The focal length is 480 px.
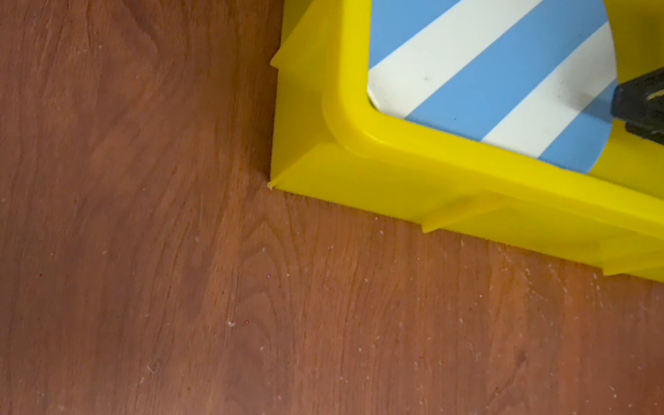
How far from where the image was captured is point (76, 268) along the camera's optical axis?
20.6 cm

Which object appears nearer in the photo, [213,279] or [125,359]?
[125,359]

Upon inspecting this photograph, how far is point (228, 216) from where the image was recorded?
252 mm

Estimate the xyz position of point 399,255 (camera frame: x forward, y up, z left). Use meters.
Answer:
(0.303, -0.028, -0.037)

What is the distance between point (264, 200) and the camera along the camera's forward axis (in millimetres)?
265

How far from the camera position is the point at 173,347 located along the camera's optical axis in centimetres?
22.0

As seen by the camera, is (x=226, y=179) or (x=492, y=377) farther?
(x=492, y=377)

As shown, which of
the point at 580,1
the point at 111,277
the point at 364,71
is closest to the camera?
the point at 364,71

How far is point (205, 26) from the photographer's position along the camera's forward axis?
272mm

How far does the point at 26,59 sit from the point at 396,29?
0.186 metres

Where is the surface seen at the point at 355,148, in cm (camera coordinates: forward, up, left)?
(18.8, 1.9, -0.6)

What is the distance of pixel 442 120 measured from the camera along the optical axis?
275 mm

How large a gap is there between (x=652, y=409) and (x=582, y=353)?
72 mm

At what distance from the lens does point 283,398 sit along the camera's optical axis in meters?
0.243

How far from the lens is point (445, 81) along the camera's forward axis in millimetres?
282

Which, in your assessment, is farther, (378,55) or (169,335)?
(378,55)

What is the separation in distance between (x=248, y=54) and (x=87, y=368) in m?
0.180

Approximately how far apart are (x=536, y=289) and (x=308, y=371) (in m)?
0.177

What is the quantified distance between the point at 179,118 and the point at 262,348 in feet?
0.396

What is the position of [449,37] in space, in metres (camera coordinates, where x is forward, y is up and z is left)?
(0.291, 0.083, -0.058)

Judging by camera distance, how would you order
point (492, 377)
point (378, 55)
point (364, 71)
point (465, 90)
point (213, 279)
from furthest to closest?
point (492, 377)
point (465, 90)
point (378, 55)
point (213, 279)
point (364, 71)

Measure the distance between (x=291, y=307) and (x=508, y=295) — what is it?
0.155 metres

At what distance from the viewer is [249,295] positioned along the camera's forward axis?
0.813 feet
